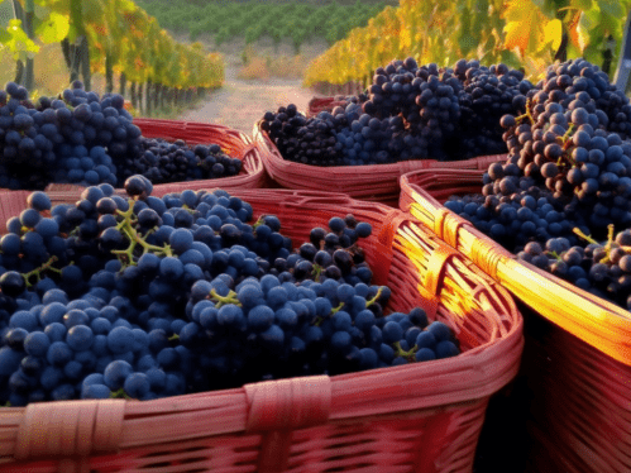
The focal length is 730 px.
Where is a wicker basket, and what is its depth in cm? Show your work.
Pixel: (353, 175)
Edges: (267, 170), (500, 159)
Size in pixels = sqrt((500 - 267)^2 + (170 - 159)^2) = 233 px
Real size: about 34.0 cm
Depth = focal length * real size / size in pixels = 730 * 34.0 / 233 = 106.5 cm
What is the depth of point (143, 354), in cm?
79.1
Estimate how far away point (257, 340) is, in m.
0.790
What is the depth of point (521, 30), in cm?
131.3
